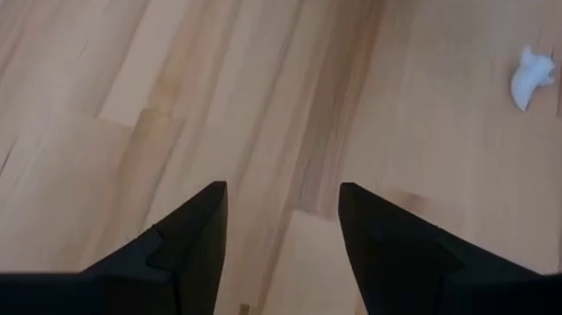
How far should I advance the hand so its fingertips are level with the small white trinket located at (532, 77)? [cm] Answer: 11 cm more.
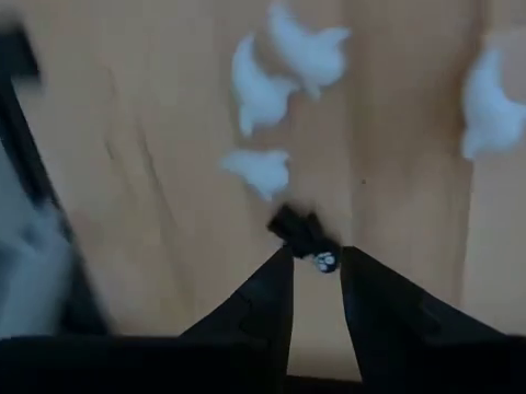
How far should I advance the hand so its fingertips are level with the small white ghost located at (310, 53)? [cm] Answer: 3 cm more.
